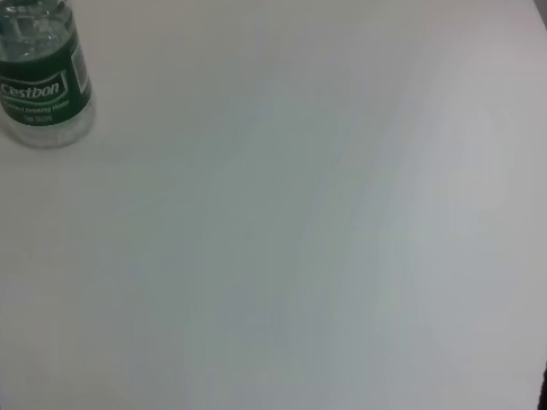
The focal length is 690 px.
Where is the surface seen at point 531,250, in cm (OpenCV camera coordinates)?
(16.1, 2.9, 43.4)

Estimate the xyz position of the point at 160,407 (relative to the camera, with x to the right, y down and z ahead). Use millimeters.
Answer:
(-56, 101, 340)

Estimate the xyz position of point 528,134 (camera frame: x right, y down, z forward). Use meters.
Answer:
(0.182, -0.050, 0.501)

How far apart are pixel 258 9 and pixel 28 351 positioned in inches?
12.92

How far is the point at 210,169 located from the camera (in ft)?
1.452

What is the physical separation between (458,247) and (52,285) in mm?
242

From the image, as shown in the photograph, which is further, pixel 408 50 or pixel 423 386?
pixel 408 50

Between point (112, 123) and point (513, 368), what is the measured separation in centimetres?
28.9

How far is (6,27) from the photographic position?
36.6 centimetres

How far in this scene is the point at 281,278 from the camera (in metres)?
0.397

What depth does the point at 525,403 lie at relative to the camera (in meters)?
0.368

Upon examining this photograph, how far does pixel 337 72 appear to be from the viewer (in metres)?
0.518

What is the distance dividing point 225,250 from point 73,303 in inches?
3.57

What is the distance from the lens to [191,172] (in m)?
0.438

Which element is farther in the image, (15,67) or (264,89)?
(264,89)

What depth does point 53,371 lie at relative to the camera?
344mm

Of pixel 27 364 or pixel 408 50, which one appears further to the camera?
pixel 408 50

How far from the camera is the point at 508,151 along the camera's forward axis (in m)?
0.487

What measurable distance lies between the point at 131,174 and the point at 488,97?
0.893 feet

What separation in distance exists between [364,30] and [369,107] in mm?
87

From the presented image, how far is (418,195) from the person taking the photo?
451 mm
